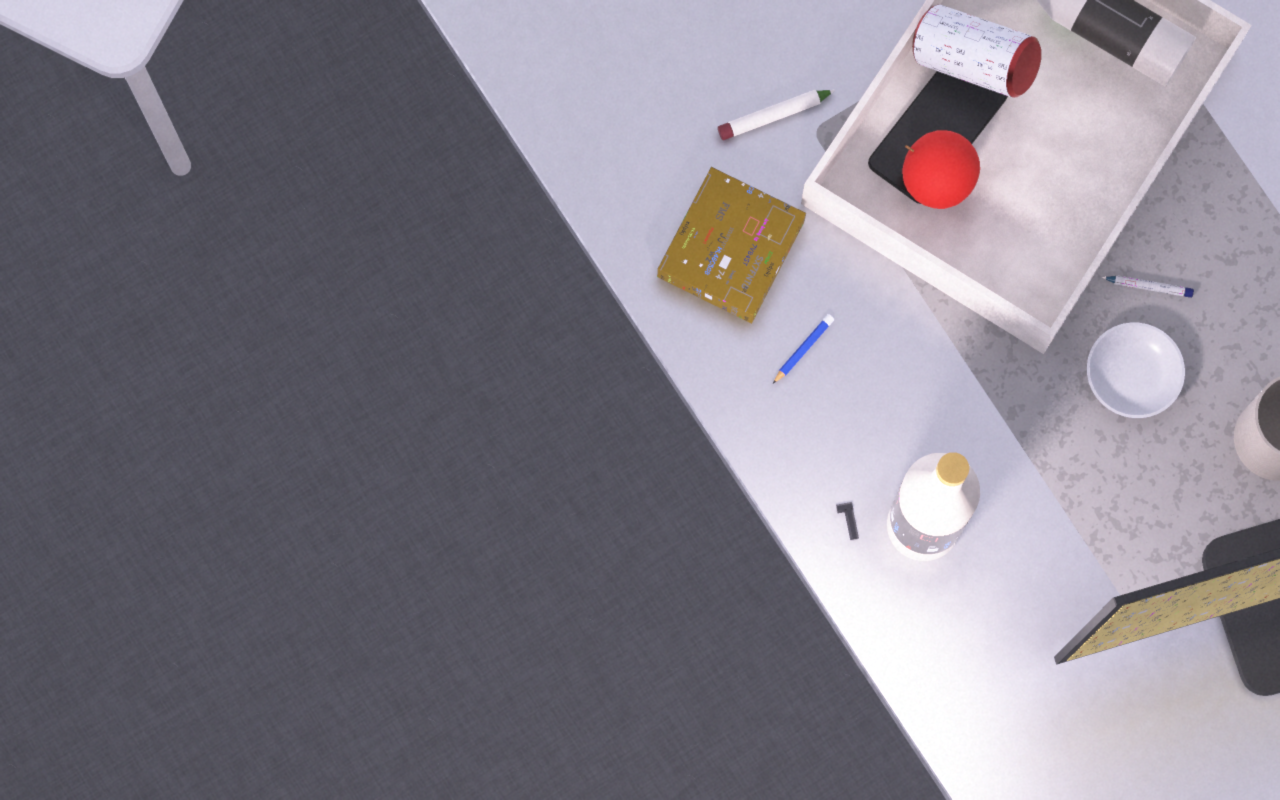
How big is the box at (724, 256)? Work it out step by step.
Real span ≈ 13.0 cm
Edges: (704, 299), (758, 190)
Span in the image = √((758 - 704)² + (299 - 190)²) = 122 px
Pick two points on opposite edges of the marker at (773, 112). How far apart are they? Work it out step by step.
Real span ≈ 13.2 cm
Edges: (719, 133), (834, 90)
Span in the image = √((834 - 719)² + (133 - 90)²) = 123 px
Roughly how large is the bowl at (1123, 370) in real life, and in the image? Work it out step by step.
Real span ≈ 10.0 cm
Edges: (1087, 370), (1184, 370)
Span in the image = 1184 - 1087 = 97 px
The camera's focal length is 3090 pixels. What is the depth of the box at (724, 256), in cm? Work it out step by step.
Distance = focal length · real span / span in the image = 3090 · 13.0 / 122 = 329.3 cm
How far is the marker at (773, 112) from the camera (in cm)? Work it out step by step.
Distance = focal length · real span / span in the image = 3090 · 13.2 / 123 = 331.6 cm
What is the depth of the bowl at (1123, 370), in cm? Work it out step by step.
Distance = focal length · real span / span in the image = 3090 · 10.0 / 97 = 318.6 cm
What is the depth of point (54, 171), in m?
4.177
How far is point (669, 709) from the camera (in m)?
4.022
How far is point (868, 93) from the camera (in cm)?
320.7
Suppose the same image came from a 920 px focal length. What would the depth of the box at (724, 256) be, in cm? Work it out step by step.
Distance = focal length · real span / span in the image = 920 · 13.0 / 122 = 98.0 cm
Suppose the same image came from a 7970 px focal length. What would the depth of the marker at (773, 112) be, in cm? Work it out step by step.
Distance = focal length · real span / span in the image = 7970 · 13.2 / 123 = 855.3 cm
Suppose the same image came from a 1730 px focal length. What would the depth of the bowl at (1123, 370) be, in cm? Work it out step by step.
Distance = focal length · real span / span in the image = 1730 · 10.0 / 97 = 178.4 cm
